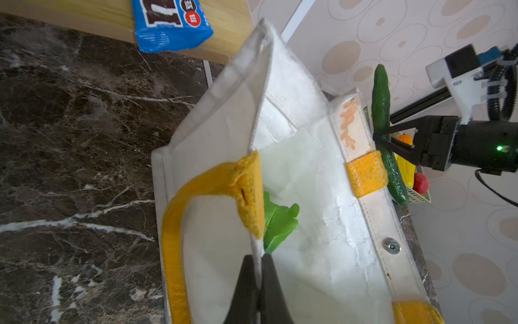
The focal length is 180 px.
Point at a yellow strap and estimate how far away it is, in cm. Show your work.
Pixel: (365, 169)
Edges: (360, 157), (374, 191)
Span in pixels = sqrt((374 - 360)^2 + (191 - 157)^2) = 37 px
Real span: about 4.1 cm
Distance from the camera = focal length * real span / span in pixels = 180 * 4.1 / 37 = 19.9 cm
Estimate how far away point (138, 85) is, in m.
0.297
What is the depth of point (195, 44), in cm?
16.5
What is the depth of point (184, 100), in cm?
33.2
